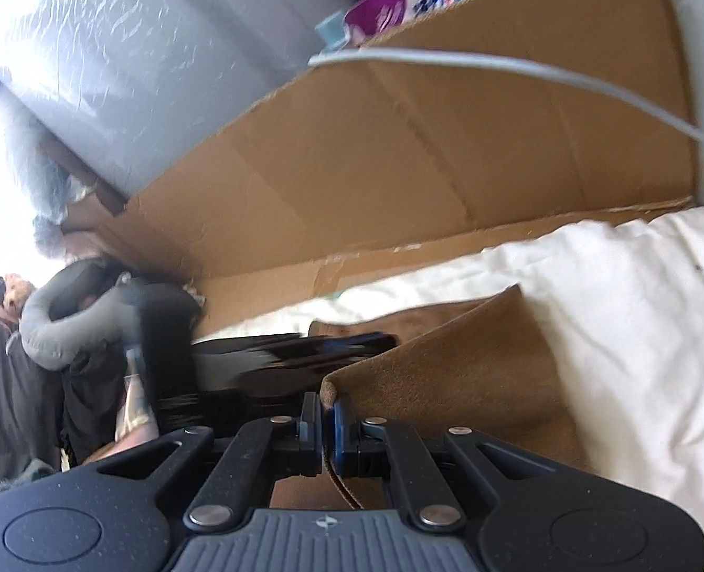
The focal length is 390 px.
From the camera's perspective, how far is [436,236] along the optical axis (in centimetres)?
41.9

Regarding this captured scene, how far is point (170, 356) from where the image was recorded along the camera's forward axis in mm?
190

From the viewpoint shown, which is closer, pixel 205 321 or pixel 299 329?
pixel 299 329

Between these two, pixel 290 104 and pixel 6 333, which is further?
pixel 6 333

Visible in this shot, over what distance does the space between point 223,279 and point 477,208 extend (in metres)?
0.49

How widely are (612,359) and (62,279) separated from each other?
923mm

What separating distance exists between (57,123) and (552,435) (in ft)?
2.57

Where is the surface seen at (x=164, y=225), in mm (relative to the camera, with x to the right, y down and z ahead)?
(-319, -107, 611)

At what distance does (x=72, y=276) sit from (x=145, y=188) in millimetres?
338

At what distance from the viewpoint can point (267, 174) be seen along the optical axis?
43.2 centimetres

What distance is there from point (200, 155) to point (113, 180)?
0.911 feet

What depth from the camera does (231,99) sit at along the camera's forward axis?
409 mm

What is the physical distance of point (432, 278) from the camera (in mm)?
358

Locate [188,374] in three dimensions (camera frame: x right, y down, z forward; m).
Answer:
(-0.088, 0.048, 0.195)

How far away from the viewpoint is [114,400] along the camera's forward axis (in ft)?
1.66

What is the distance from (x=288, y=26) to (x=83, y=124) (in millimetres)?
368

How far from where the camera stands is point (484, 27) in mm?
206

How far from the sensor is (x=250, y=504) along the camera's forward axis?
5.9cm

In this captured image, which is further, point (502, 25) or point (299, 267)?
point (299, 267)

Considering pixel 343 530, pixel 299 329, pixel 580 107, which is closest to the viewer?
pixel 343 530

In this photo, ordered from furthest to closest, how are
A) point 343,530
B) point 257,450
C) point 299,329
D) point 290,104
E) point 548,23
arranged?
point 299,329, point 290,104, point 548,23, point 257,450, point 343,530

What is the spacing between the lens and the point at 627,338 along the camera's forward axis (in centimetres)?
21.4

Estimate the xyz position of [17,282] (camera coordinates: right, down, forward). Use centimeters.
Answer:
(-74.2, -2.2, 63.5)
